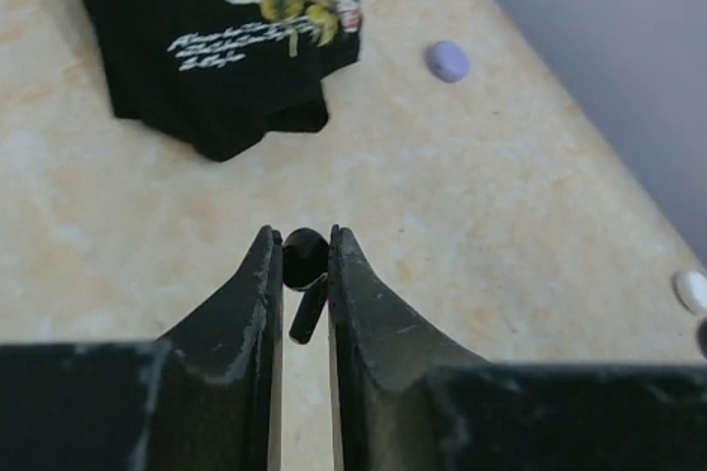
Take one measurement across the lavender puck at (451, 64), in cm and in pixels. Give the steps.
Real size ≈ 4.9 cm
Edges: (432, 45), (464, 77)
Apparent size = sqrt((464 - 432)^2 + (77 - 45)^2) = 45 px
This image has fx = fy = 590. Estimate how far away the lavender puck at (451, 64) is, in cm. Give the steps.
Distance = focal length * real size / apparent size = 590 * 4.9 / 45 = 64.2 cm
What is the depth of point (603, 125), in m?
0.80
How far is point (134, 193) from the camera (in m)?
0.40
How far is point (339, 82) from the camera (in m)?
0.56
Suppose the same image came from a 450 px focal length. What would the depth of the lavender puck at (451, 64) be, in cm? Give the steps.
Distance = focal length * real size / apparent size = 450 * 4.9 / 45 = 49.0 cm
